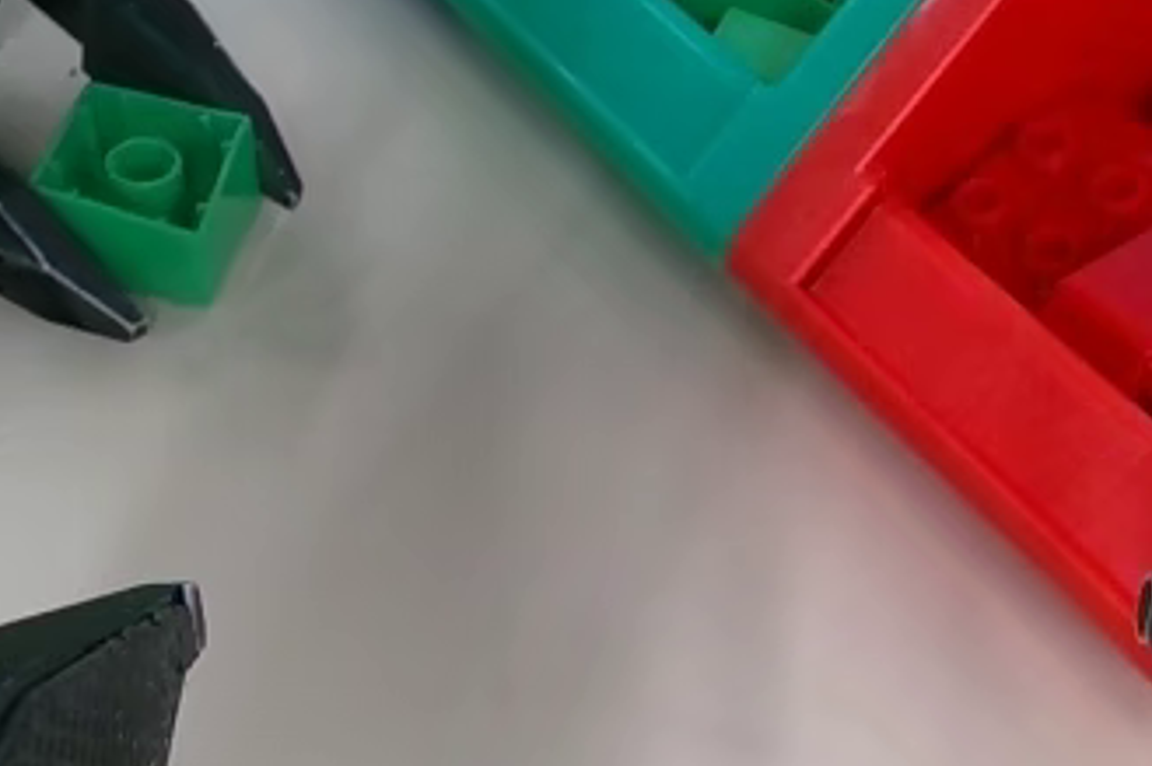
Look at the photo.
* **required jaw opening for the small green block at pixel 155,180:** 34 mm
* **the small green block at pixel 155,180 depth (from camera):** 241 mm
